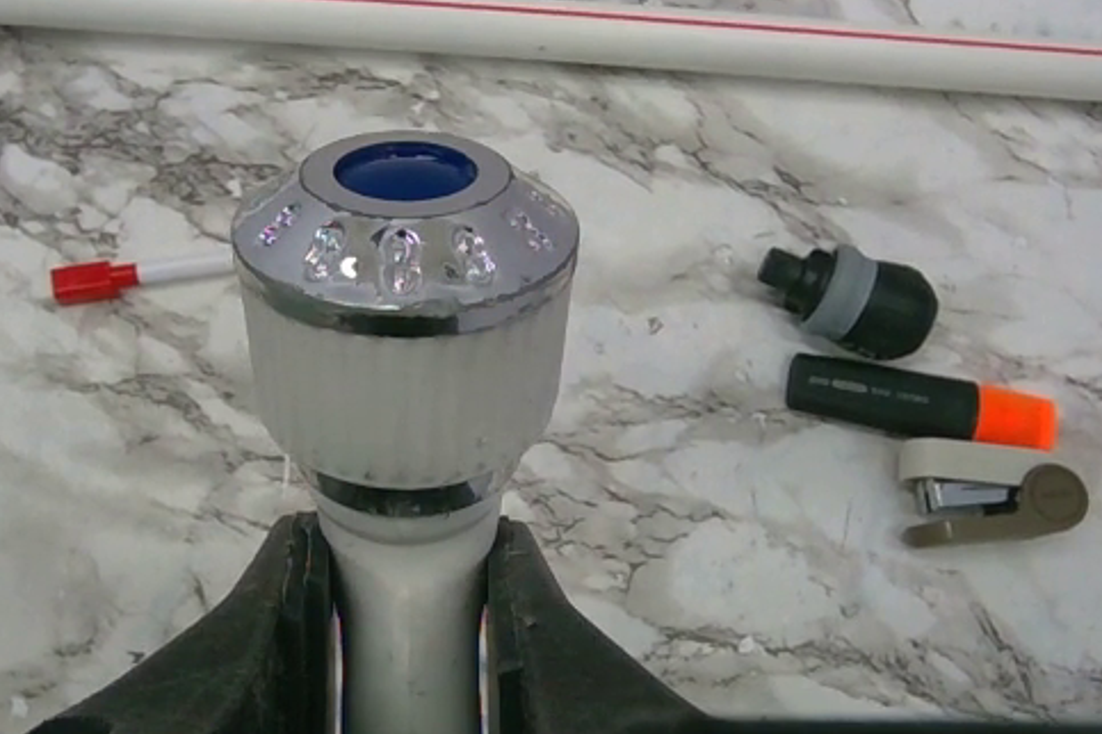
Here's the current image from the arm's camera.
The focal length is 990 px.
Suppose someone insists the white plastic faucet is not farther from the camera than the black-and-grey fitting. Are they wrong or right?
Right
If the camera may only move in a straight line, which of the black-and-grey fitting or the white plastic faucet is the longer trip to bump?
The black-and-grey fitting
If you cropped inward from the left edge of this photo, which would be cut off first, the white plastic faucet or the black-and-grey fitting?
The white plastic faucet
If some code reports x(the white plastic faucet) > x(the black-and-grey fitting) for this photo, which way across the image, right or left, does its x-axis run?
Left
